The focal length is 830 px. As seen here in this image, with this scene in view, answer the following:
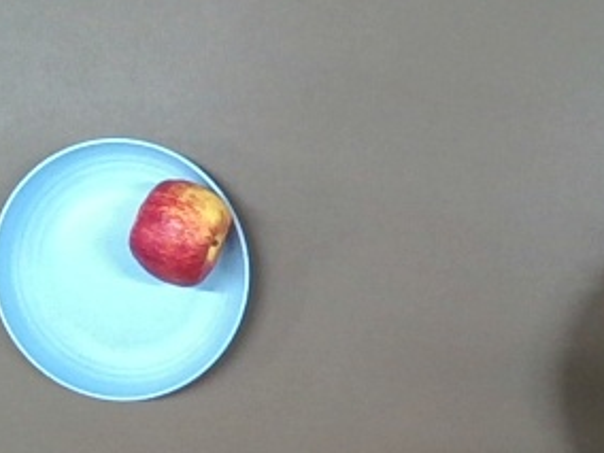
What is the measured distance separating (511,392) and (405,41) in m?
0.281

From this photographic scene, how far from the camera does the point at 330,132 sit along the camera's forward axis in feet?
2.105

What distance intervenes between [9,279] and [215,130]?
0.196 metres

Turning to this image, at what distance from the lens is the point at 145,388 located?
631 millimetres

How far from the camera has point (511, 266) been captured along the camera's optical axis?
639 mm

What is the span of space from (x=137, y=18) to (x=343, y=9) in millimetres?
155

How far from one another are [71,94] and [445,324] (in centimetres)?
33.8

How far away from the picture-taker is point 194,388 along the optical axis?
64.8 cm

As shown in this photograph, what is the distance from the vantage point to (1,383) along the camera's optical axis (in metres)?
0.653

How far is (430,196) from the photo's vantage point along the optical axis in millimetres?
640

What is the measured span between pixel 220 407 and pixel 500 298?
23.7 cm

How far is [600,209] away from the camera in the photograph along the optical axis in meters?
0.636

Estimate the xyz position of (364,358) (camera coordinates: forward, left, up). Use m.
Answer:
(0.643, -0.049, -0.105)

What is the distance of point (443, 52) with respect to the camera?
0.638 metres

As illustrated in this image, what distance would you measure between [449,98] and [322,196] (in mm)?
120

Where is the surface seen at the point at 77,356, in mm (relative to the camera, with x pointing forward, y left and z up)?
(640, 177, -103)

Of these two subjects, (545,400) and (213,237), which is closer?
(213,237)

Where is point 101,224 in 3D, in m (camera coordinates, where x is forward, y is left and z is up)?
(0.641, 0.156, 0.000)

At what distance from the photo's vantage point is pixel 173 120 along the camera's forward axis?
0.645m

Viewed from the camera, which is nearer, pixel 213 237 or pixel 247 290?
pixel 213 237
